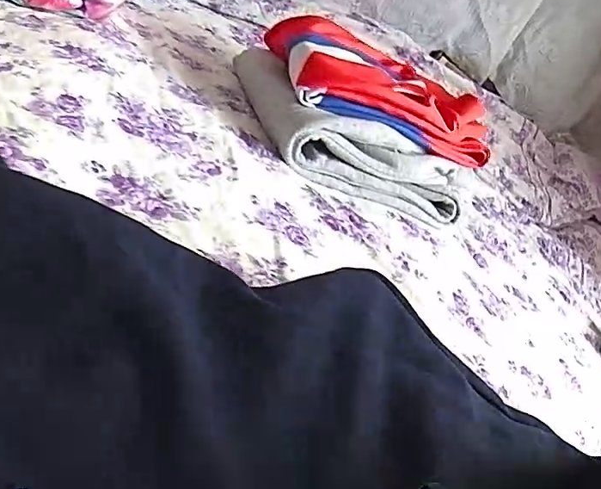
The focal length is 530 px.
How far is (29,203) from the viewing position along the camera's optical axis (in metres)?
0.139

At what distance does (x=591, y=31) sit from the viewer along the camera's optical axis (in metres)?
0.871

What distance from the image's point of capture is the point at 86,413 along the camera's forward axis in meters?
0.123

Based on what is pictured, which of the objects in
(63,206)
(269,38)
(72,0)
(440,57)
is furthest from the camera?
(440,57)

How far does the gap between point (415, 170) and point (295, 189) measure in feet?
0.469

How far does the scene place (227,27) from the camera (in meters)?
0.705

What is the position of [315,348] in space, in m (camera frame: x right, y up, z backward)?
(0.006, -0.039, -0.198)

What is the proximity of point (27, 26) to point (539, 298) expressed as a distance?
570 mm

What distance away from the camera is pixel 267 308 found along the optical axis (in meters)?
0.201

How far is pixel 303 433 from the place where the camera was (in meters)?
0.163

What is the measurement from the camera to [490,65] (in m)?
0.894

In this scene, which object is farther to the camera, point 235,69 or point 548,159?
point 548,159

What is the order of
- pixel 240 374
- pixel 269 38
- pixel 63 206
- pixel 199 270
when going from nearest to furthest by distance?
pixel 63 206 < pixel 240 374 < pixel 199 270 < pixel 269 38

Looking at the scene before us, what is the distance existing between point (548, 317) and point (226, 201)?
394mm

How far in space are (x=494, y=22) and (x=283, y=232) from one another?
738 millimetres

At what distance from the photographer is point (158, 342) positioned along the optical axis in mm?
147

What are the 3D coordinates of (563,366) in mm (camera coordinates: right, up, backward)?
(257, -103, -457)

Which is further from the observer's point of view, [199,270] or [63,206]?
[199,270]

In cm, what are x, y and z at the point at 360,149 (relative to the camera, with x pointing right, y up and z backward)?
(5.3, 8.4, -45.9)

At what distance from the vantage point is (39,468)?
10.7 cm

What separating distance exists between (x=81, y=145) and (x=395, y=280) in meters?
0.223

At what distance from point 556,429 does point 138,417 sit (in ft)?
1.061

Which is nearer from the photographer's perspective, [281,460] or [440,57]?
[281,460]
